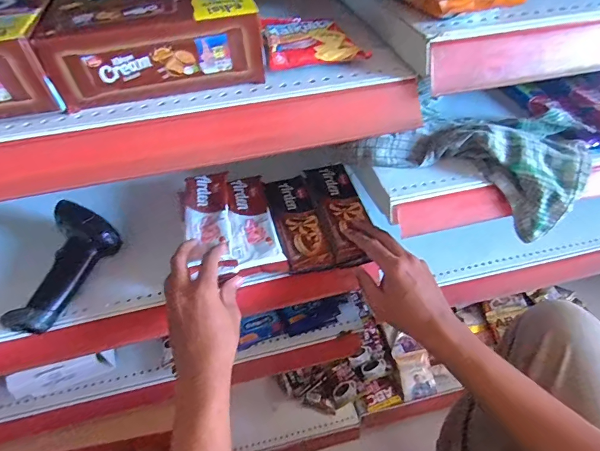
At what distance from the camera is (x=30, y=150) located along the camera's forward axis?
1.128 feet

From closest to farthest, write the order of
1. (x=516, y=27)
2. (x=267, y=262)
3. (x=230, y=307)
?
(x=516, y=27), (x=230, y=307), (x=267, y=262)

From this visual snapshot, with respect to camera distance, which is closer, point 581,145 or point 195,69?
point 195,69

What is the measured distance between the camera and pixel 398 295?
41.7 centimetres

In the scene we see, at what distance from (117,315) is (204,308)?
165 millimetres

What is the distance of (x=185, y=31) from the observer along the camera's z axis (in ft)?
0.920

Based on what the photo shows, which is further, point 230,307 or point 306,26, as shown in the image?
point 230,307

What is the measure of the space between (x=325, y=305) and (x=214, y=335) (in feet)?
1.039

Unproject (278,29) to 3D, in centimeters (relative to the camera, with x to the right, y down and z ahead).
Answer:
(-2.0, -17.9, 34.7)

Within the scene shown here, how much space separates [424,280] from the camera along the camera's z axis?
0.421 meters

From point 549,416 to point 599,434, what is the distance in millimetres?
36

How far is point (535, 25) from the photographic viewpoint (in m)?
0.319

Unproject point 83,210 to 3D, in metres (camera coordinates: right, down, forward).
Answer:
(-0.282, -0.020, 0.496)

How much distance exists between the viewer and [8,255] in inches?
20.27

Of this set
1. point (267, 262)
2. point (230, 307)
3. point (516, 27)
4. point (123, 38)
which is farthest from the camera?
point (267, 262)

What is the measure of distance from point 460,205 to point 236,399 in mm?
660

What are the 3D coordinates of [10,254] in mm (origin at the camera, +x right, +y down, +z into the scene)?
(-392, 39, 515)

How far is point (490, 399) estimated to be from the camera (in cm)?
35.8

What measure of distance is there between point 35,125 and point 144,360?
45.0cm

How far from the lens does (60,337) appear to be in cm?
45.0

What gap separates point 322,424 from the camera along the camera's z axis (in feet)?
2.787

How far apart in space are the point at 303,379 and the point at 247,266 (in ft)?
1.828

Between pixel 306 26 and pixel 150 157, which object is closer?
pixel 150 157
